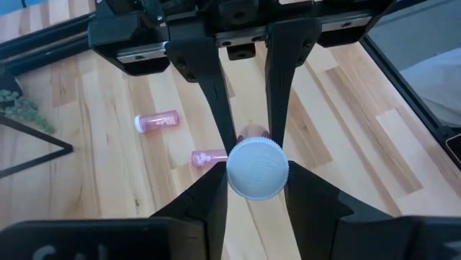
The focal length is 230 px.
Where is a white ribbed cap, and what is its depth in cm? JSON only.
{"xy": [256, 165], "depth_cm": 9.4}
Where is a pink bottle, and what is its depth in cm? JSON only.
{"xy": [148, 122], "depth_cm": 35.8}
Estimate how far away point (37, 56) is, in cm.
43.8
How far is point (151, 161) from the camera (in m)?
0.351
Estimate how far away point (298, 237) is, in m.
0.087
